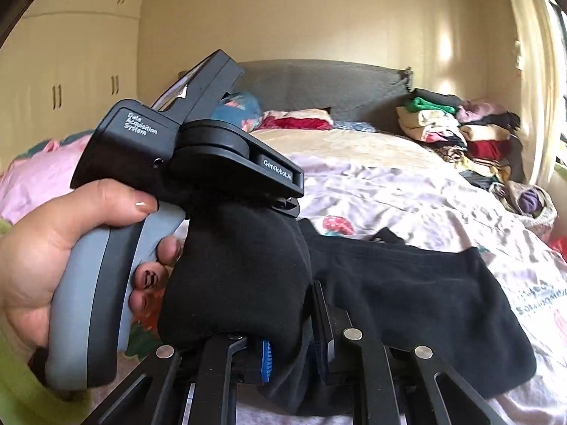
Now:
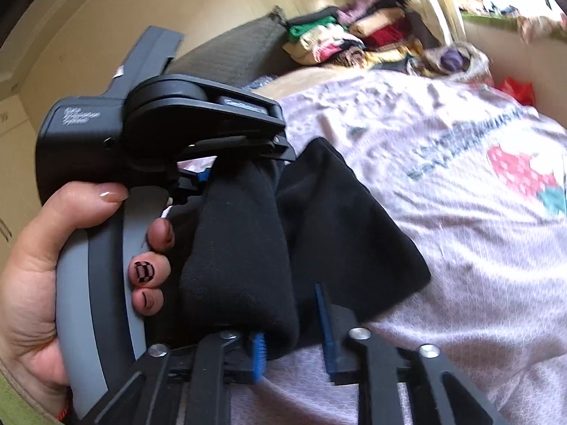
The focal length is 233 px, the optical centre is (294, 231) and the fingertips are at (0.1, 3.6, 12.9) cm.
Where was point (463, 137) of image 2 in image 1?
[545, 295]
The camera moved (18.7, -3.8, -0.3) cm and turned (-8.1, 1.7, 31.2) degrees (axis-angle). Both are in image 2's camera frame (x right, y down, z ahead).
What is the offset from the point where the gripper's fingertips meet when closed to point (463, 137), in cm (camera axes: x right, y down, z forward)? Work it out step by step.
In image 1: (545, 295)
Lens distortion: too large to triangulate
Depth by eye ≈ 20.4 cm
Right of the camera ≈ 19.9 cm
Down from the camera ≈ -11.0 cm
From the fingertips = (right, down, depth) - fingertips = (19.9, -11.0, 20.4) - (0.1, 3.6, 12.9) = (19.8, -14.6, 7.5) cm
Would closing now pinch that exact spot? no
